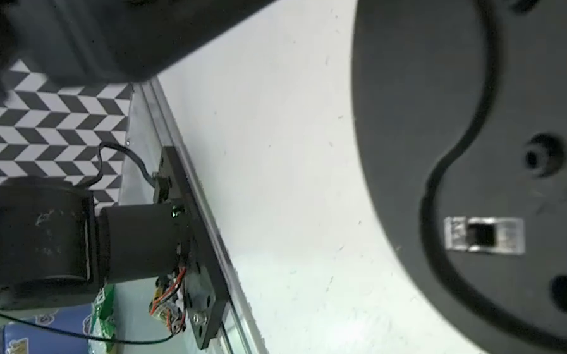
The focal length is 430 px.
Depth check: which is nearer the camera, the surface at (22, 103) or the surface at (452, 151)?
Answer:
The surface at (452, 151).
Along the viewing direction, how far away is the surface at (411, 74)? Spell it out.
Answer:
Ten centimetres.
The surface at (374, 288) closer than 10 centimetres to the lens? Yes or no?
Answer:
No.
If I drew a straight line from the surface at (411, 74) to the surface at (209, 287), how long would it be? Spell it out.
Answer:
Twenty-nine centimetres.
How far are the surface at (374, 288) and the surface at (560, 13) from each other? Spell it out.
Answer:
Fifteen centimetres.
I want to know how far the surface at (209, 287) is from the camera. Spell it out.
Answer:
Thirty-six centimetres.
